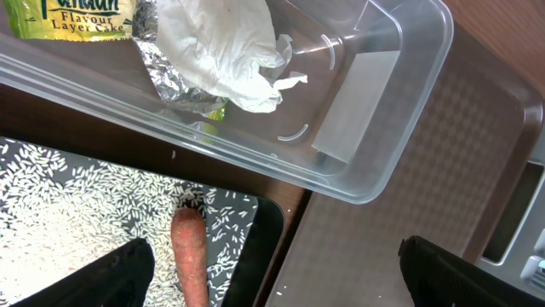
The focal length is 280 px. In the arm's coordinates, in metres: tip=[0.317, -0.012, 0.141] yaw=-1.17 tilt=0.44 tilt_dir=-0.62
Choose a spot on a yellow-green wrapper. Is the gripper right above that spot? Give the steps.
Yellow-green wrapper: pixel (77, 20)
Where the gripper would land: (206, 155)
Offset right in the picture ~ -0.077 m
Offset up in the picture ~ 0.096 m
Picture right, in the arm's axes = (cos(yaw), sin(yaw)) = (cos(-1.17), sin(-1.17)) = (0.390, -0.921)
Picture up, in the arm's axes = (-sin(yaw), cos(yaw)) = (0.921, 0.390)
Move = offset right * picture right + offset up * picture up = -0.077 * (0.390, -0.921) + 0.096 * (0.921, 0.390) = (0.058, 0.108) m
Target = tip + move = (0.317, -0.012) + (0.058, 0.108) = (0.375, 0.096) m
Length of the move = sqrt(0.058**2 + 0.108**2) = 0.123 m
Lined up (within 0.02 m)? 0.123 >= 0.02, so no
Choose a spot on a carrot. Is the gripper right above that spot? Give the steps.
Carrot: pixel (188, 228)
Where the gripper would land: (206, 155)
Offset right in the picture ~ -0.020 m
Offset up in the picture ~ -0.049 m
Picture right, in the arm's axes = (cos(yaw), sin(yaw)) = (cos(-1.17), sin(-1.17)) = (0.390, -0.921)
Picture up, in the arm's axes = (-sin(yaw), cos(yaw)) = (0.921, 0.390)
Move = offset right * picture right + offset up * picture up = -0.020 * (0.390, -0.921) + (-0.049) * (0.921, 0.390) = (-0.053, -0.001) m
Target = tip + move = (0.317, -0.012) + (-0.053, -0.001) = (0.264, -0.013) m
Length of the move = sqrt((-0.053)**2 + (-0.001)**2) = 0.053 m
Lined up (within 0.02 m)? 0.053 >= 0.02, so no
